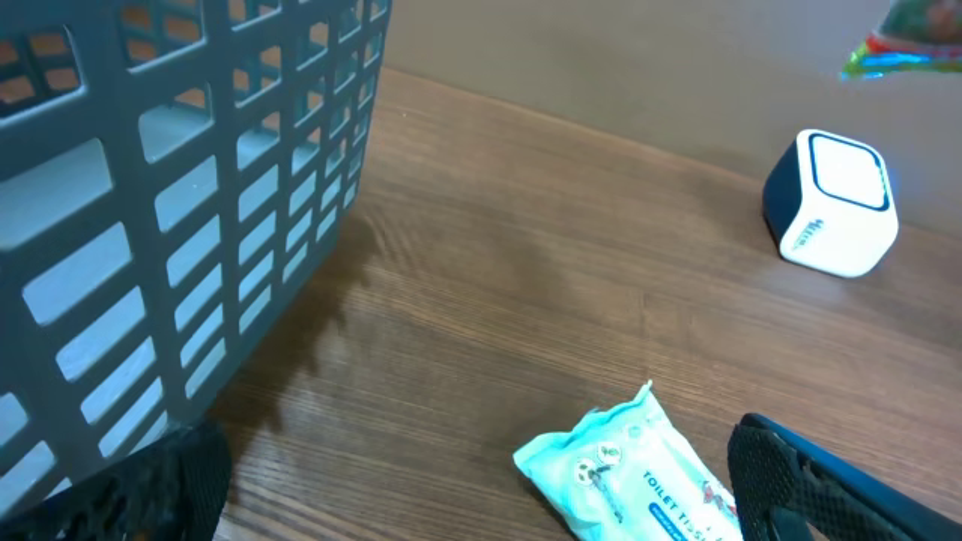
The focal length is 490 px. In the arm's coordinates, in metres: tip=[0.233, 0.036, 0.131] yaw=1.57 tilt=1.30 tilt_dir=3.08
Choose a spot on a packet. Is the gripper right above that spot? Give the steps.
Packet: at (620, 474)
Going straight down, the gripper lands: below the image
Offset right in the image: about 0.088 m
Offset up in the image: about 0.055 m
Image right, in the arm's axes = (cos(yaw), sin(yaw)) = (cos(1.57), sin(1.57)) = (0.001, 1.000)
Image up, in the arm's axes = (-sin(yaw), cos(yaw)) = (-1.000, 0.001)
Move = offset right * image right + offset up * image up = 0.088 * (0.001, 1.000) + 0.055 * (-1.000, 0.001) = (-0.055, 0.088) m
New position = tip + move = (0.233, 0.036) + (-0.055, 0.088) = (0.178, 0.124) m
Distance to move = sqrt((-0.055)^2 + 0.088^2) = 0.104 m
Lined up (within 0.02 m)? 0.104 >= 0.02, so no
